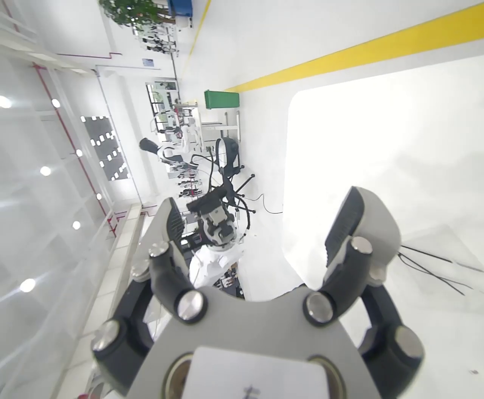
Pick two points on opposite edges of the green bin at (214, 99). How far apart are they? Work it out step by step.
True size ~ 50.1 cm
Edge pixels: (205, 99), (239, 98)
Apparent size = sqrt((239 - 205)**2 + (99 - 98)**2) = 34 px
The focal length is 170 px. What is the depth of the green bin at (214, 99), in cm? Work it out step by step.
Distance from the camera = focal length * true size / apparent size = 170 * 50.1 / 34 = 250.5 cm
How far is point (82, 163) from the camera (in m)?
6.069
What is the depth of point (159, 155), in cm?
253.7
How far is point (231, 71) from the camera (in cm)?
268.1
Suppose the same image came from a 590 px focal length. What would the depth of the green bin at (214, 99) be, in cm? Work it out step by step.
Distance from the camera = focal length * true size / apparent size = 590 * 50.1 / 34 = 869.4 cm
